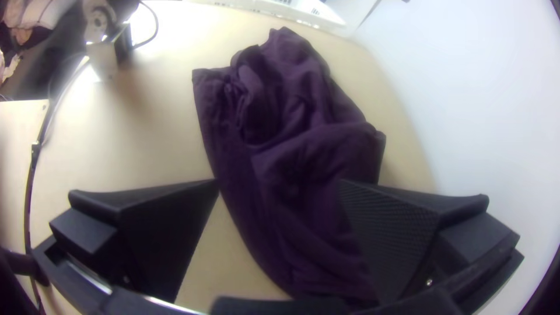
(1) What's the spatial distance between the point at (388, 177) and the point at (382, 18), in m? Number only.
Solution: 0.864
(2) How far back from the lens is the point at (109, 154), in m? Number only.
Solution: 0.172
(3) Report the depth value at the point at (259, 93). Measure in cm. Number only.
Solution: 23.2
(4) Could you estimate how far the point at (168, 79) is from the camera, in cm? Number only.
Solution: 25.8
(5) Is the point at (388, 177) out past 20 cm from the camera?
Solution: yes
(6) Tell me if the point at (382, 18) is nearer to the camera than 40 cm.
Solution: no
